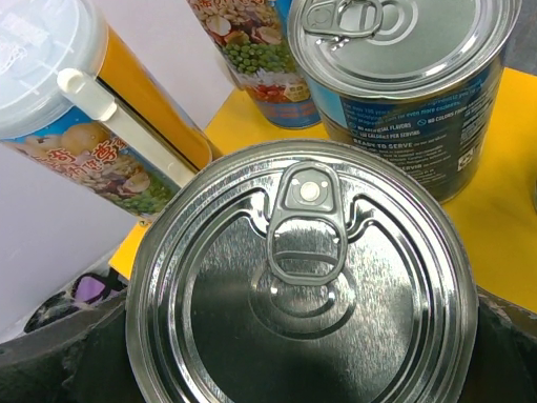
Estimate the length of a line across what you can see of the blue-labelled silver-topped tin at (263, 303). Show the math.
Real size ≈ 8.2 cm
Opposite edges: (126, 303), (477, 303)
Size in the image = 477 - 126 = 351 px
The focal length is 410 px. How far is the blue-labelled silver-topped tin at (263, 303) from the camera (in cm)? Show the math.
Distance from the camera = focal length × real size / size in the image = 410 × 8.2 / 351 = 9.6 cm
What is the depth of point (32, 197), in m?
0.532
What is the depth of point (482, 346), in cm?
9.3
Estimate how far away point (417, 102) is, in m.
0.142
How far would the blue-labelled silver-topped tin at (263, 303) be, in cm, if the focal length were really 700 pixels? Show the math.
Distance from the camera = focal length × real size / size in the image = 700 × 8.2 / 351 = 16.4 cm
